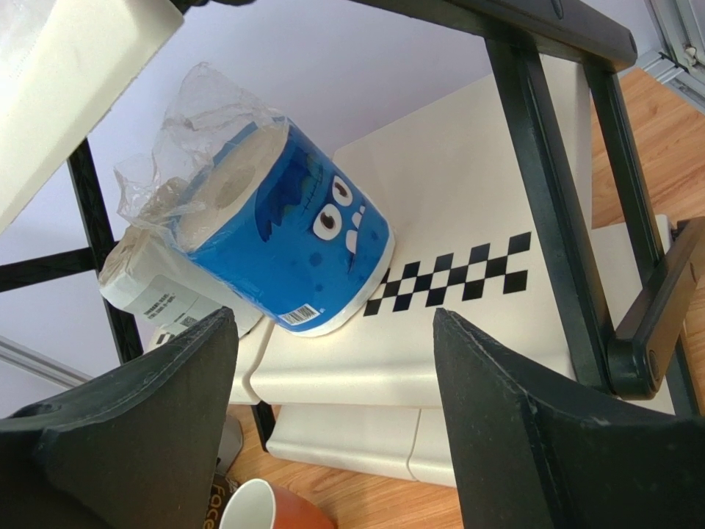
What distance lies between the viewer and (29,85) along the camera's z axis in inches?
4.97

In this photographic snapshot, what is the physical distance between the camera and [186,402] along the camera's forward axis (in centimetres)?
10.0

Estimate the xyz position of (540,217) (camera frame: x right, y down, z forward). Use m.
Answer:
(0.078, -0.020, 0.199)

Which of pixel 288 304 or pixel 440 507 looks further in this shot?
pixel 440 507

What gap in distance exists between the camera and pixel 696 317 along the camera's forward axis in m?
0.392

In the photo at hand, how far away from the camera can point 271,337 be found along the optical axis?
1.184ft

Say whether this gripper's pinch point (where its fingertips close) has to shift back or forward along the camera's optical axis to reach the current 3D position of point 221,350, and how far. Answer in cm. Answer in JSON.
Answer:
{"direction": "back", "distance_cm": 2.2}

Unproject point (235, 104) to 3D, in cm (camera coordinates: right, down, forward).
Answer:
(-6.6, -9.1, 26.5)

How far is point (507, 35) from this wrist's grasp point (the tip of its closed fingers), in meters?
0.123

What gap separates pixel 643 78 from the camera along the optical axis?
568mm

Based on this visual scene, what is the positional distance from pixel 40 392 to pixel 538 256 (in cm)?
105.5

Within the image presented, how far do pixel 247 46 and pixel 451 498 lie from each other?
1.810ft

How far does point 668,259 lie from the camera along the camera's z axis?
11.68 inches

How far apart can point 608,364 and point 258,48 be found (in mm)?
543

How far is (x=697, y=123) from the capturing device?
490 millimetres

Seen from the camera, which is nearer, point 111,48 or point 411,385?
point 111,48

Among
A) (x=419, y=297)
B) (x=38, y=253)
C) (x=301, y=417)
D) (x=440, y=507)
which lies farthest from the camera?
(x=38, y=253)

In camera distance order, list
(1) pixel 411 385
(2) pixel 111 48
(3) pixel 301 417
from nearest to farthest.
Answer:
(2) pixel 111 48
(1) pixel 411 385
(3) pixel 301 417

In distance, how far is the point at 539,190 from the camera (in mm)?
197

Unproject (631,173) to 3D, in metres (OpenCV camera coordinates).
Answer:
(0.174, -0.057, 0.300)

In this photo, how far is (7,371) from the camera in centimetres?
90.9

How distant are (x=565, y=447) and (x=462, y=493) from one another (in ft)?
0.200

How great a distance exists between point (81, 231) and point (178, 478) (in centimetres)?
76.5

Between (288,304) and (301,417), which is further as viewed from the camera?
(301,417)

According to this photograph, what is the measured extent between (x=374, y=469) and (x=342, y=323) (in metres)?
0.256

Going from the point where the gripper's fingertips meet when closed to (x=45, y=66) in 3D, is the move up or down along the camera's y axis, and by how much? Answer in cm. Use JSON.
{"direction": "up", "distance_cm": 6.7}

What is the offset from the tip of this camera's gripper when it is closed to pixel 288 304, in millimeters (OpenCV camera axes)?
(-33, 8, 145)
